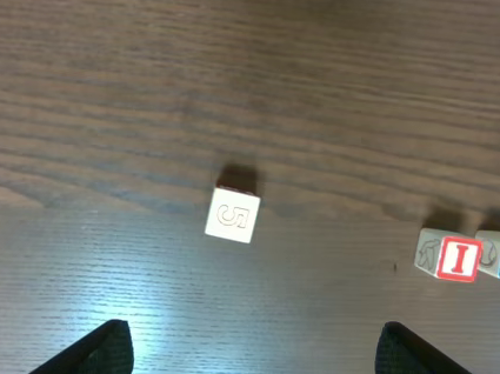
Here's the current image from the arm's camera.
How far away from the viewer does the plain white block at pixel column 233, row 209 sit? The depth is 24.1 centimetres.
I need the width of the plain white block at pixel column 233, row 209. Looks like 3.0 centimetres.
